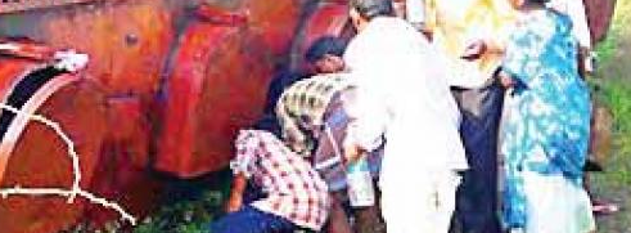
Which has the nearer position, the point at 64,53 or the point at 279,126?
the point at 64,53

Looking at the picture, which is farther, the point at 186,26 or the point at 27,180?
the point at 186,26

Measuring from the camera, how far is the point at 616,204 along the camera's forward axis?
700 cm

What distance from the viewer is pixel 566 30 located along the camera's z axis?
5.59m

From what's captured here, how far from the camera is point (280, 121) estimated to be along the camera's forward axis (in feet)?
16.3

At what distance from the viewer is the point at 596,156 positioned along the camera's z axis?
7140 mm

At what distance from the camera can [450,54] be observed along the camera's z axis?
5.85 meters

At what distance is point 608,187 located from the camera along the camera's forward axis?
7332 millimetres

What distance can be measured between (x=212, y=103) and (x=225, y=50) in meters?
0.18

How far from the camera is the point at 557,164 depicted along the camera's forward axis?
5682 millimetres

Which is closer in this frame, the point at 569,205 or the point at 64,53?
the point at 64,53

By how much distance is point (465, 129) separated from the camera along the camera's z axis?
18.7 ft

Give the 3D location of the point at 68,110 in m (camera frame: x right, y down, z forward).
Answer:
(-0.66, -0.02, 3.70)

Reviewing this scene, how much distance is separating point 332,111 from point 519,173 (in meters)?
1.22

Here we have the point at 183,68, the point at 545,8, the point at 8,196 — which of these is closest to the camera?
the point at 8,196

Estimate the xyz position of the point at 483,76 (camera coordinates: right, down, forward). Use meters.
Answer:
(0.67, -0.16, 5.72)

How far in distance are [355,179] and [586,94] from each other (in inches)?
51.5

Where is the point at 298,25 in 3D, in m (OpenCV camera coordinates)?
(-0.07, -0.36, 5.50)

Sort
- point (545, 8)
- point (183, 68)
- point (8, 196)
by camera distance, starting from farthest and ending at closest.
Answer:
point (545, 8) > point (183, 68) > point (8, 196)

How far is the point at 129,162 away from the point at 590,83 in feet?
19.8

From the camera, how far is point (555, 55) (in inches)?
219

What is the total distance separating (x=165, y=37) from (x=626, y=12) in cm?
960

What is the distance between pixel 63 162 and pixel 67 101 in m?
0.17
